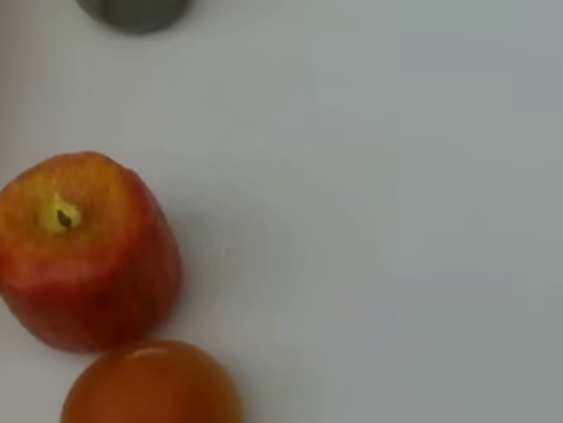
**Is the surface at (x=524, y=76) at less than 10 inches from the camera?**
No.

**What's the camera depth reading for the surface at (x=6, y=416), in inches? Digits only.**
17.7

**Can you tell how far the surface at (x=137, y=357) is from the camera, in inches? Digits only.**
15.8

**Is the surface at (x=54, y=175) more than 34 inches from where the picture was taken?**
No.

**How far into the scene is the surface at (x=522, y=8), counting from the camera, in inches? Digits only.**
20.6

**what depth is the surface at (x=141, y=285) at
Report lengths in inches. Digits only.**
16.8

